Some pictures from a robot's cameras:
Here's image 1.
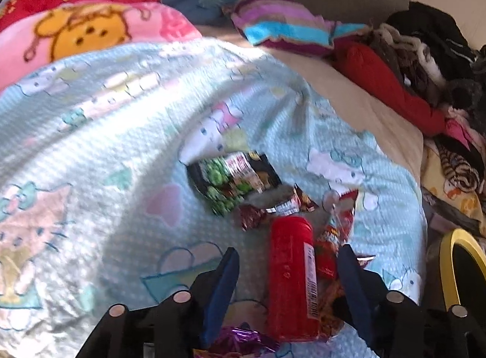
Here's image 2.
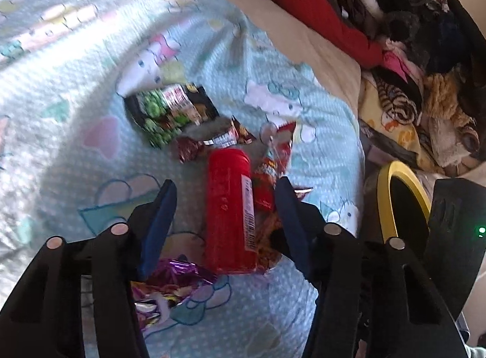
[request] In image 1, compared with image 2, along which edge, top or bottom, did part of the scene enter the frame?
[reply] Top
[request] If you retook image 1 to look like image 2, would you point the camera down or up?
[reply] Down
